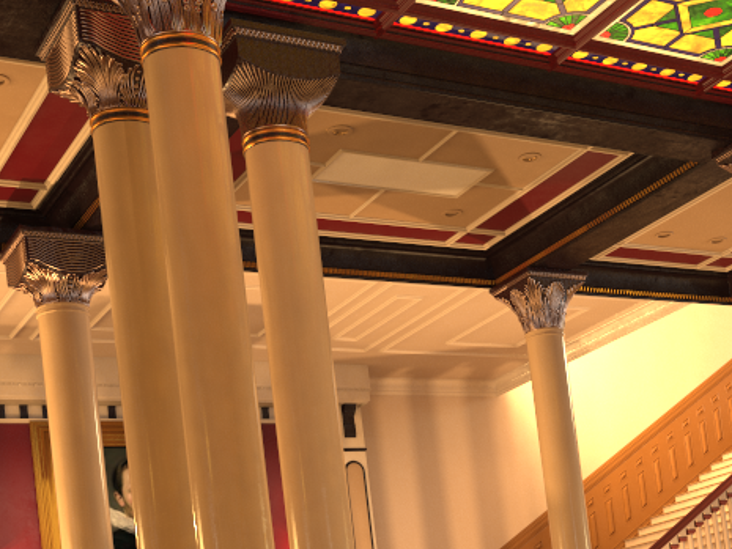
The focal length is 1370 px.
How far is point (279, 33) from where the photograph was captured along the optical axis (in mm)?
8133

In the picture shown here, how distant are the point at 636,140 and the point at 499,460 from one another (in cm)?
872

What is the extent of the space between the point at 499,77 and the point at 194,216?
3.13 m

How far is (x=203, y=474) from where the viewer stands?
6438 millimetres

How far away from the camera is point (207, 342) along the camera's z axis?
660 centimetres

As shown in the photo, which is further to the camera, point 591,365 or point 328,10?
point 591,365

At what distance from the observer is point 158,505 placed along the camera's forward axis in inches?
280

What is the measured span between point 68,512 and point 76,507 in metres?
0.07

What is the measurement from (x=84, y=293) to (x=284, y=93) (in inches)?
127

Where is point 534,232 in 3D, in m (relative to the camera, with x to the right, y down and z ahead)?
(1.46, -0.38, 12.36)

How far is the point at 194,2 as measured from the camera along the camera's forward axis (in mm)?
7104

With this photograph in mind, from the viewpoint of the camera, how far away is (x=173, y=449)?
721 cm

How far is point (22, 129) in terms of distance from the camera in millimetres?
9781

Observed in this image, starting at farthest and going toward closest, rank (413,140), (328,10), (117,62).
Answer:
(413,140), (328,10), (117,62)

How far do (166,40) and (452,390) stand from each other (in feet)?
37.6

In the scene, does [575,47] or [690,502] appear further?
[690,502]

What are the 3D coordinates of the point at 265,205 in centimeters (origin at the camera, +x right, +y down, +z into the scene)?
(-54, -35, 801)

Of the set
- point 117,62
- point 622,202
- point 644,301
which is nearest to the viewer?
point 117,62

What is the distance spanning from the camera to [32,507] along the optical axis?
1499 centimetres

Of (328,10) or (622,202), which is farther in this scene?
(622,202)

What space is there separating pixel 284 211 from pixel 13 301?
617 centimetres

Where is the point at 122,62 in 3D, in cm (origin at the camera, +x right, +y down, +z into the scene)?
(-121, -102, 769)

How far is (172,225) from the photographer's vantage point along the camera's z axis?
22.3 feet
